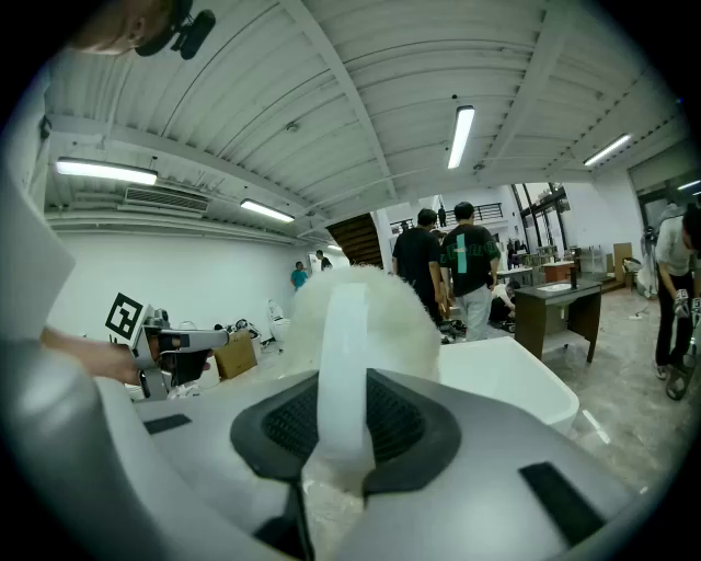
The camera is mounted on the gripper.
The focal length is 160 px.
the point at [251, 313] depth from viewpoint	319.0 cm
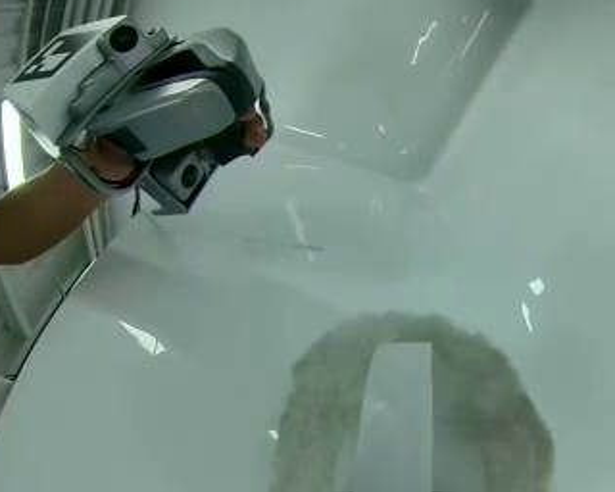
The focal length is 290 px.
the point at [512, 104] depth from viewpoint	40.5 cm
